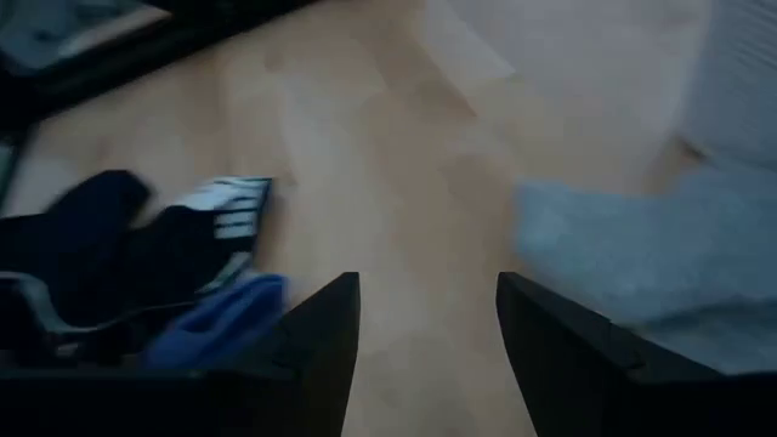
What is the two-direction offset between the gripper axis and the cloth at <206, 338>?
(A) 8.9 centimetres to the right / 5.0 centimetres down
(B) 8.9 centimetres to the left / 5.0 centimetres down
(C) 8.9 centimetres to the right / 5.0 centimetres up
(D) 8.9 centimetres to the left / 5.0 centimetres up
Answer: (B)
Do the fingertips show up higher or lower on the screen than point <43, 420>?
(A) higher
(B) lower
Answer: (A)
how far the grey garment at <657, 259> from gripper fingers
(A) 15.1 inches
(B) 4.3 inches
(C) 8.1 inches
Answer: (B)
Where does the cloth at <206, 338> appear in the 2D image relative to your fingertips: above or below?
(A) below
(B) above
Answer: (A)
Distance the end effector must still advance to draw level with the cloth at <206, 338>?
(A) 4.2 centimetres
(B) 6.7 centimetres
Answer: (A)
